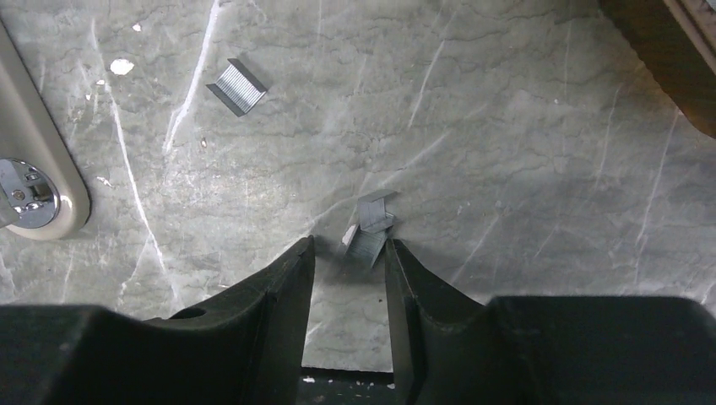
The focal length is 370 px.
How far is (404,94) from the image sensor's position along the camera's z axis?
132 mm

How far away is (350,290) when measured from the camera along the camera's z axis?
6.37 inches

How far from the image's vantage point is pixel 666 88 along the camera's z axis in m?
0.115

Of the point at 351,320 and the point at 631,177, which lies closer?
the point at 631,177

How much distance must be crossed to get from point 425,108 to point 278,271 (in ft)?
0.251

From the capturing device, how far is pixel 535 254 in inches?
6.02

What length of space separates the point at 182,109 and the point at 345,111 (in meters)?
0.061

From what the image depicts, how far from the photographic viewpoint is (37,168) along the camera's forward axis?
0.449 ft

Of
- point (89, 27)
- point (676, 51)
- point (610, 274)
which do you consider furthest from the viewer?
point (610, 274)

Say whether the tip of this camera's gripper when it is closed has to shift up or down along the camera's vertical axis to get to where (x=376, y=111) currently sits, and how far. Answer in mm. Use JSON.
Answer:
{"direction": "up", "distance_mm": 51}

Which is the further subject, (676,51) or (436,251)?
(436,251)

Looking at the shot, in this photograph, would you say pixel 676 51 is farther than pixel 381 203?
No

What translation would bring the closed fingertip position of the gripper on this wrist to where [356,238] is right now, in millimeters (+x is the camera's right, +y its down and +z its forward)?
(2, -3, 4)

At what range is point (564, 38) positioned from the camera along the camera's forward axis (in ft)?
0.405

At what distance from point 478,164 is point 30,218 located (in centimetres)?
17.6

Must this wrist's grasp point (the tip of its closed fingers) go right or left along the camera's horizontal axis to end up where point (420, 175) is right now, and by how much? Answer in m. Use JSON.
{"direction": "right", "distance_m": 0.027}

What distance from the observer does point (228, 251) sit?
0.513 feet

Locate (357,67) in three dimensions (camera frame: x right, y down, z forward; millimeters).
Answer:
(-3, -47, 129)

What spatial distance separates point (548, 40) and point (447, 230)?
0.254 feet

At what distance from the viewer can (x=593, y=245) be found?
15.1 centimetres

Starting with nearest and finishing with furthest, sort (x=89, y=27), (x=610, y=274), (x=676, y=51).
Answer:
1. (x=676, y=51)
2. (x=89, y=27)
3. (x=610, y=274)

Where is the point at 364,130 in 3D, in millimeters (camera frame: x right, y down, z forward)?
(0, -26, 137)

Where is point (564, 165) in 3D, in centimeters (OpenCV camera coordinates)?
(7.6, -1.3, 13.9)

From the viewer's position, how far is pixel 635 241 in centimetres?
15.0

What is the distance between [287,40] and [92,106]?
0.079m

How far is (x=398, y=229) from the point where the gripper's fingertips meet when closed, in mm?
21
